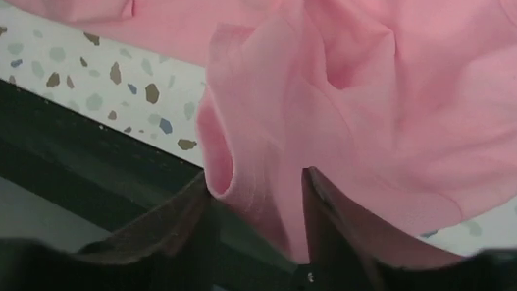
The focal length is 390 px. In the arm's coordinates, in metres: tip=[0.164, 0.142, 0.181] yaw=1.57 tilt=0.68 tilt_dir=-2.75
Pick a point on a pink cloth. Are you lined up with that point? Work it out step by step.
Pink cloth: pixel (380, 26)
Going straight down, the gripper lands at: (313, 109)
Gap right in the picture ≈ 0.038 m
Gap up in the picture ≈ 0.053 m
Picture right, in the arm's axes = (cos(yaw), sin(yaw)) = (cos(1.57), sin(1.57)) = (0.001, 1.000)
Picture up, in the arm's axes = (-sin(yaw), cos(yaw)) = (-1.000, 0.001)
Move = gap right × picture right + gap up × picture up = 0.038 × (0.001, 1.000) + 0.053 × (-1.000, 0.001) = (-0.053, 0.038) m
Goal = tip + move = (0.164, 0.142) + (-0.053, 0.038) = (0.111, 0.180) m
Length of the move = √((-0.053)² + 0.038²) = 0.065 m
Lined up (within 0.02 m)? 0.065 ≥ 0.02, so no
